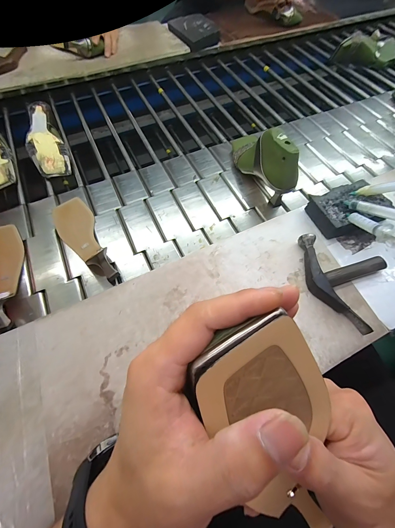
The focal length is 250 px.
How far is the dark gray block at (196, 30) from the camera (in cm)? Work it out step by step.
Edge pixels: (169, 30), (219, 30)
Real span ≈ 16.7 cm
Span in the image = 219 - 169 = 50 px
Depth = focal length · real span / span in the image = 250 · 16.7 / 50 = 83.5 cm
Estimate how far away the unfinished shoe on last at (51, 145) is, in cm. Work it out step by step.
Edge pixels: (30, 104), (60, 177)
Real span ≈ 18.9 cm
Span in the image = √((60 - 30)² + (177 - 104)²) = 79 px
Depth = focal length · real span / span in the image = 250 · 18.9 / 79 = 59.8 cm
